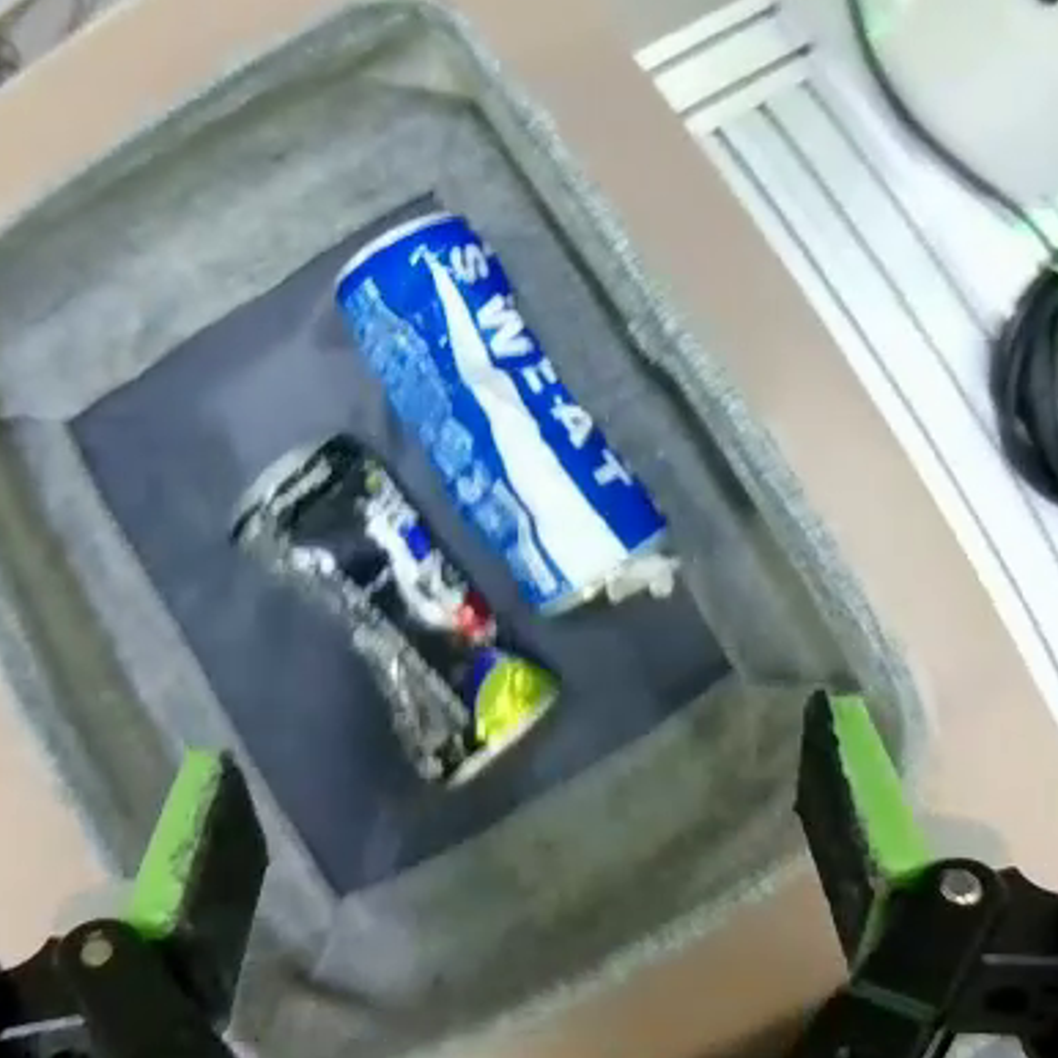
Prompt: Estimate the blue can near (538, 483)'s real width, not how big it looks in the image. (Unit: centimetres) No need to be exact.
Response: 4 cm

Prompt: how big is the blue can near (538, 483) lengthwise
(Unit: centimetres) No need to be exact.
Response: 13 cm

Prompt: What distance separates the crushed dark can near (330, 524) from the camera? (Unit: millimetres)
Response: 298 mm

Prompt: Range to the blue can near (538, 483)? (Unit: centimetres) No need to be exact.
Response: 29 cm

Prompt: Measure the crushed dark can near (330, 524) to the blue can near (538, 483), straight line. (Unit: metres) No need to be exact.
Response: 0.06 m

